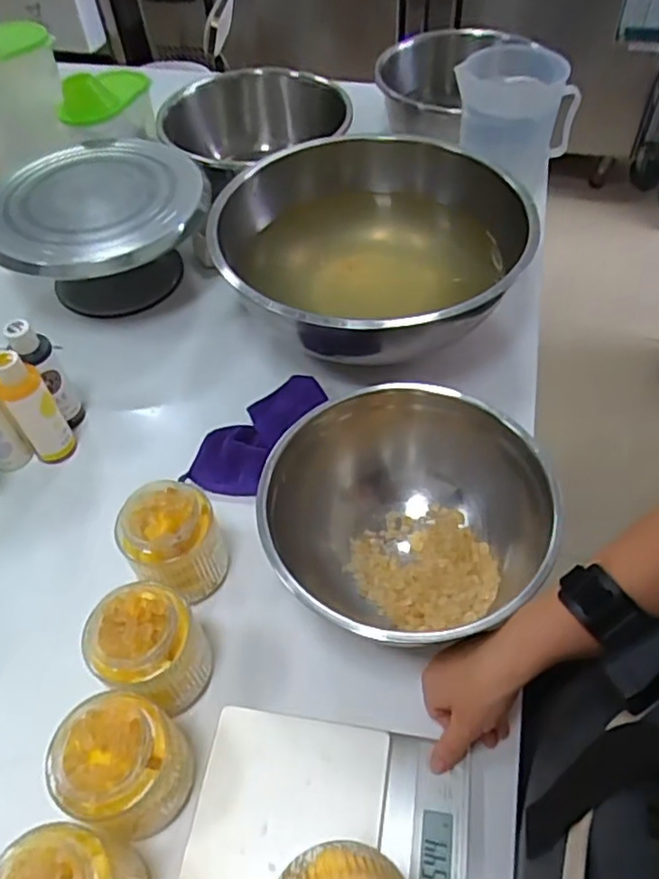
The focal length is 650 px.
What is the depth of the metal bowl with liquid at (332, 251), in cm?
80.2
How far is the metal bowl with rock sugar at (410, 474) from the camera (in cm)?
60.0
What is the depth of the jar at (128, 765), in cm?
48.0
